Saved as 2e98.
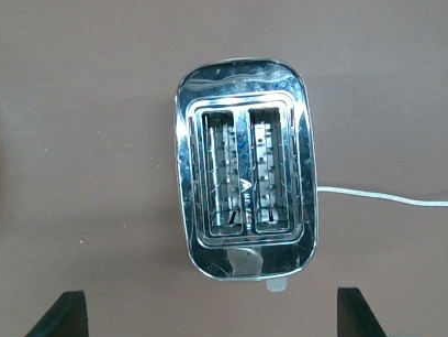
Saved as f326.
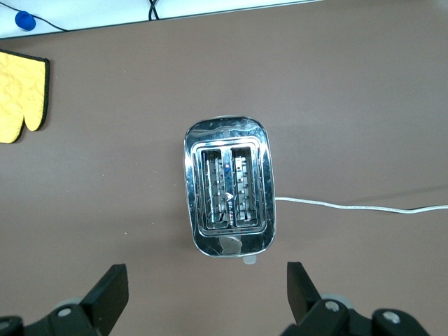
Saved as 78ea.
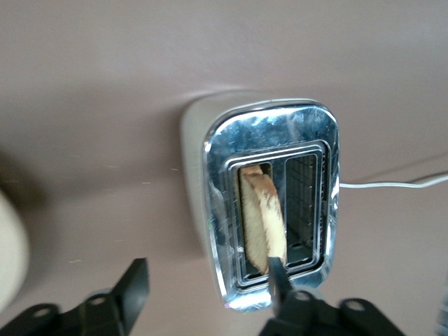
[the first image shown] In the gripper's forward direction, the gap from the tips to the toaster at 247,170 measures 312 mm.
